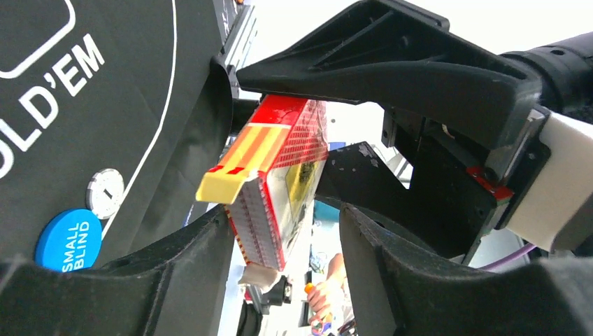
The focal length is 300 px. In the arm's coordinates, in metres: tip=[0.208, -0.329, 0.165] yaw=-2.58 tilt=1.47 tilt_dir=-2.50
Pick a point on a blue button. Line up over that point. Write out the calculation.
Blue button: pixel (68, 244)
Going straight down, the gripper lands at: (286, 206)
Error right in the image ≈ -0.002 m
Error up in the image ≈ -0.058 m
Image right, in the arm's axes = (cos(yaw), sin(yaw)) = (cos(-2.58), sin(-2.58)) = (-0.846, -0.533)
Image up, in the arm's axes = (-sin(yaw), cos(yaw)) = (0.533, -0.846)
Move = error right * image right + error up * image up = -0.002 * (-0.846, -0.533) + (-0.058) * (0.533, -0.846) = (-0.029, 0.050) m
Target = tip + move = (0.208, -0.329) + (-0.029, 0.050) = (0.179, -0.279) m
Distance to move = sqrt((-0.029)^2 + 0.050^2) = 0.058 m
Already lined up (within 0.02 m)? 0.058 >= 0.02, so no
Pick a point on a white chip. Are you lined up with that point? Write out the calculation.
White chip: pixel (105, 188)
Going straight down, the gripper lands at: (286, 206)
Error right in the image ≈ 0.047 m (measured parallel to the ground, though from here the point appears left of the landing spot)
Error up in the image ≈ -0.058 m (measured parallel to the ground, though from here the point appears above the landing spot)
Image right, in the arm's axes = (cos(yaw), sin(yaw)) = (cos(-2.58), sin(-2.58)) = (-0.846, -0.533)
Image up, in the arm's axes = (-sin(yaw), cos(yaw)) = (0.533, -0.846)
Move = error right * image right + error up * image up = 0.047 * (-0.846, -0.533) + (-0.058) * (0.533, -0.846) = (-0.071, 0.024) m
Target = tip + move = (0.208, -0.329) + (-0.071, 0.024) = (0.137, -0.305) m
Distance to move = sqrt((-0.071)^2 + 0.024^2) = 0.075 m
Lined up (within 0.02 m)? 0.075 >= 0.02, so no
